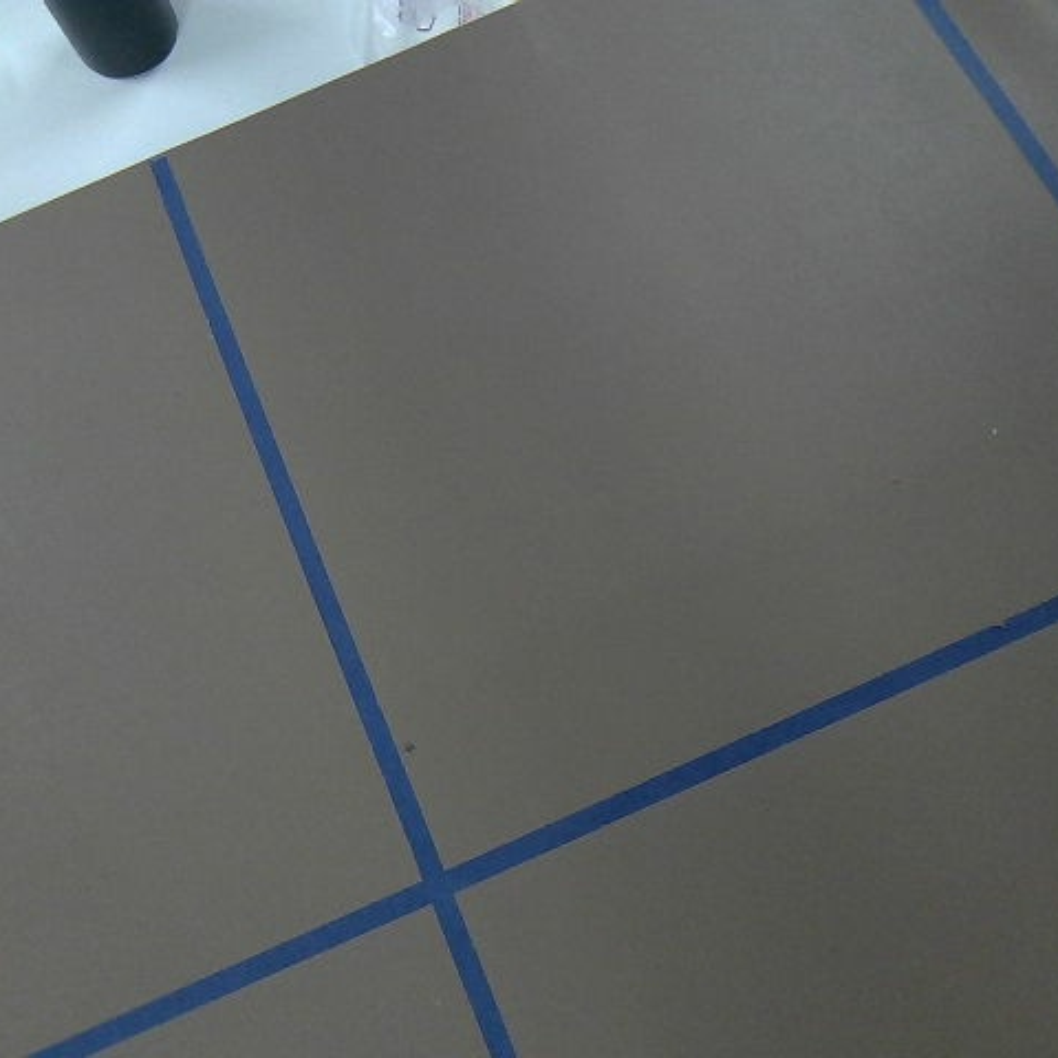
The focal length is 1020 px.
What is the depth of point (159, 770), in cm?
46.4
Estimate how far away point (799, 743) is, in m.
0.442
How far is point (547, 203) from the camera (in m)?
0.521
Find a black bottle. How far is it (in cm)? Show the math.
Pixel: (122, 38)
Edge pixels: (69, 38), (175, 38)
Size in the image = 175 - 69 = 106 px
Actual size ≈ 6.7 cm
Depth = focal length * actual size / size in the image = 1020 * 6.7 / 106 = 64.5 cm
